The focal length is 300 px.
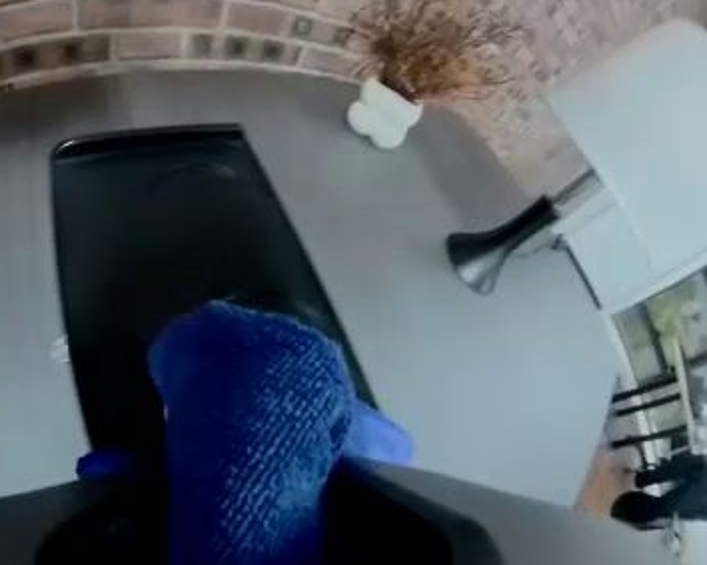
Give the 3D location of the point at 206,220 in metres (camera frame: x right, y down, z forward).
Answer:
(-0.084, -0.038, 0.161)

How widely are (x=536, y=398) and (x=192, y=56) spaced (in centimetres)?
77.5

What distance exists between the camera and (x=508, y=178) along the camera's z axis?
29.64 inches

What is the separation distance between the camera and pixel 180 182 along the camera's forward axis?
0.16 m

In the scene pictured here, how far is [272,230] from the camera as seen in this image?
181mm

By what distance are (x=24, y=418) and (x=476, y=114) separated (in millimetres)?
1412

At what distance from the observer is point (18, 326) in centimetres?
12.3

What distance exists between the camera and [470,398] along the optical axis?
1.041ft

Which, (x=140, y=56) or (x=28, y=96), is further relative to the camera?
(x=140, y=56)

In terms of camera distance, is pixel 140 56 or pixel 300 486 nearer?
pixel 300 486

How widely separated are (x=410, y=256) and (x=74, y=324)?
0.34 metres

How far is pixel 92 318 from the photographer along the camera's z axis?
4.05 inches

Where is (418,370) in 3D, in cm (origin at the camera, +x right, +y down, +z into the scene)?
(6.5, 8.4, 29.4)

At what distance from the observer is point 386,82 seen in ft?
1.33

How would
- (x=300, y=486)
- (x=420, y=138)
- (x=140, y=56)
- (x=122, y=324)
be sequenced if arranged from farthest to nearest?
(x=420, y=138) > (x=140, y=56) > (x=122, y=324) > (x=300, y=486)

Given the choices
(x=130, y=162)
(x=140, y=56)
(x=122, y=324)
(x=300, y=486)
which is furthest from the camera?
(x=140, y=56)

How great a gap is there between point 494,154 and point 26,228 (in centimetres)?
96.2

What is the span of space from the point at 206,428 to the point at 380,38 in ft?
1.57

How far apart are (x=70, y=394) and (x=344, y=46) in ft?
2.55

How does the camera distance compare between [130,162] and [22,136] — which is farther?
[22,136]

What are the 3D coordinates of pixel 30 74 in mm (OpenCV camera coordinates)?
(-477, -364, 254)

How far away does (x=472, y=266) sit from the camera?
406mm

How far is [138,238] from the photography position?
133mm
